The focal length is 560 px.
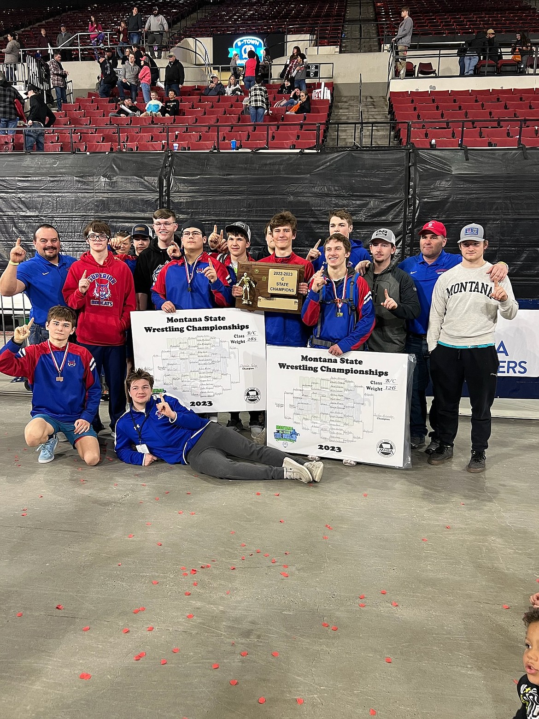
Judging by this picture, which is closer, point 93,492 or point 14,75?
point 93,492

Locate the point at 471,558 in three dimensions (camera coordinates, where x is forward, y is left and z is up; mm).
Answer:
(3389, -1220, -1203)

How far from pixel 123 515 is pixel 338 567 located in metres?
1.54

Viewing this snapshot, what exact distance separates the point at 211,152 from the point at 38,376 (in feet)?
19.6

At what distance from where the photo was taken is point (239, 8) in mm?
23719

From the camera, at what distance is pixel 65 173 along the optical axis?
383 inches

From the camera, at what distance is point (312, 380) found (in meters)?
4.88

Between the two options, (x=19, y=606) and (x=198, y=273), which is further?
(x=198, y=273)

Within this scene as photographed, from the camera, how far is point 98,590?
304 cm

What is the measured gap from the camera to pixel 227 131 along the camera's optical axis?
12.7 meters

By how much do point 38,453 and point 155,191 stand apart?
5.77 metres

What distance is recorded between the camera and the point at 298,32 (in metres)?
18.7

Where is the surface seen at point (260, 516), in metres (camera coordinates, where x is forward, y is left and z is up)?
(3.86, 0.06, -1.08)

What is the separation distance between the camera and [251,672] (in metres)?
2.46

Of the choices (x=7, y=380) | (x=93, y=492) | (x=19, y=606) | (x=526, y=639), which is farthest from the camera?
(x=7, y=380)

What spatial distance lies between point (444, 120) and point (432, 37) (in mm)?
8451

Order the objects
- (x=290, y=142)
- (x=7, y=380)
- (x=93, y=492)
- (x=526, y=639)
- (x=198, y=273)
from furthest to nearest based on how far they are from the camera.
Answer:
(x=290, y=142)
(x=7, y=380)
(x=198, y=273)
(x=93, y=492)
(x=526, y=639)

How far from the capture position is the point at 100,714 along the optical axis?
7.38ft

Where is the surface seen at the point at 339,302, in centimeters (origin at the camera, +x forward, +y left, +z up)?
(464, -58, 48)

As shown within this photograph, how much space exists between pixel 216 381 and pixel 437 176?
5.47 m

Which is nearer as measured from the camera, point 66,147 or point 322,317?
point 322,317

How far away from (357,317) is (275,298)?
28.5 inches

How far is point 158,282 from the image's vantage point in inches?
207
